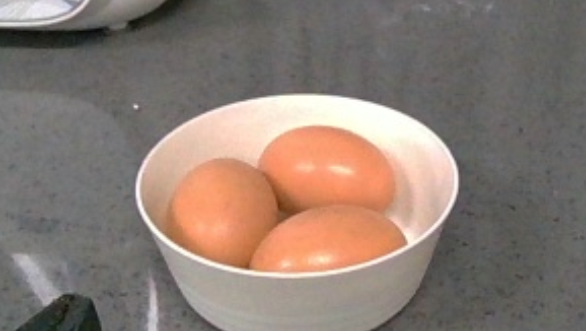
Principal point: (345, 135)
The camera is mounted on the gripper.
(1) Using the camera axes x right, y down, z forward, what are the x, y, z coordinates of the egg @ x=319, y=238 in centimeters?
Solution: -0.9, 3.4, 27.3
